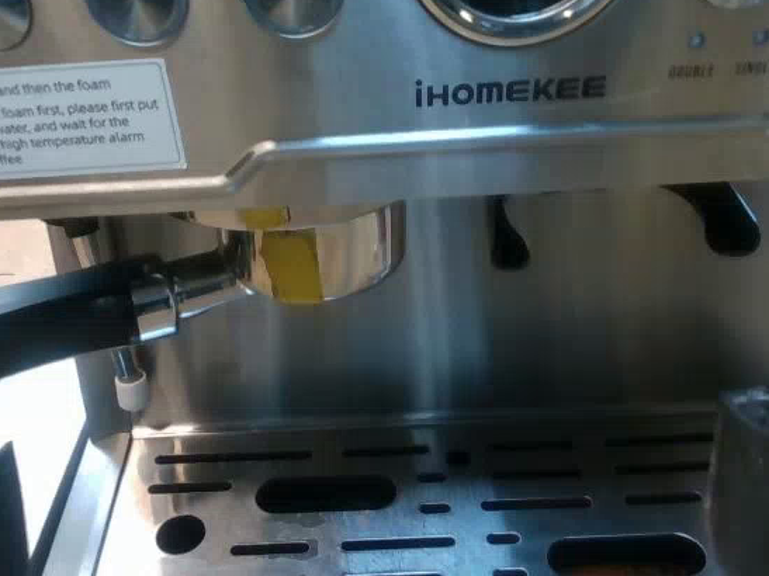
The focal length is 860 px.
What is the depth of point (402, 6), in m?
0.17
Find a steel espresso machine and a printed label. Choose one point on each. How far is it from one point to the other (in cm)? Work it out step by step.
Steel espresso machine: at (246, 118), depth ≈ 18.1 cm
Printed label: at (97, 117), depth ≈ 18.0 cm
Difference in the image plane ≈ 3.1 cm
Depth difference = 18.1 − 18.0 = 0.1 cm
Distance = √(difference in the image plane² + depth difference²) = √(3.1² + 0.1²) = 3.1 cm
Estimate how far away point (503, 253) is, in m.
0.26
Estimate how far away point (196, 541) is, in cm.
33.1
